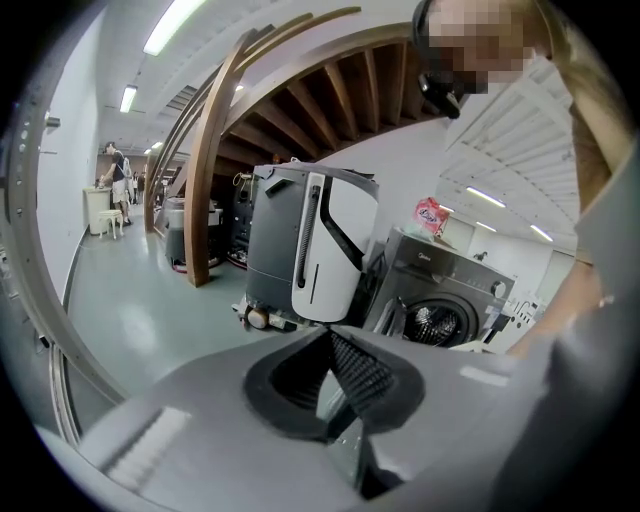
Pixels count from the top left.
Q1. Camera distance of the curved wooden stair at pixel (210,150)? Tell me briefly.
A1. 822mm or so.

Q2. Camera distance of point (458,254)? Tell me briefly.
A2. 442mm or so.

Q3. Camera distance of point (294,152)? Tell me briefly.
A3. 1681mm or so.

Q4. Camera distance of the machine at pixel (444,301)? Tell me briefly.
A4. 491mm or so.

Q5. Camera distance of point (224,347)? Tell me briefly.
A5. 714mm or so.

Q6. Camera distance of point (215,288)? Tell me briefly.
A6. 1157mm or so.

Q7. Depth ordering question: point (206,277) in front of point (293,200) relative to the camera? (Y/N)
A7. N

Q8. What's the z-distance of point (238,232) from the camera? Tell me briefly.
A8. Close to 1530mm.

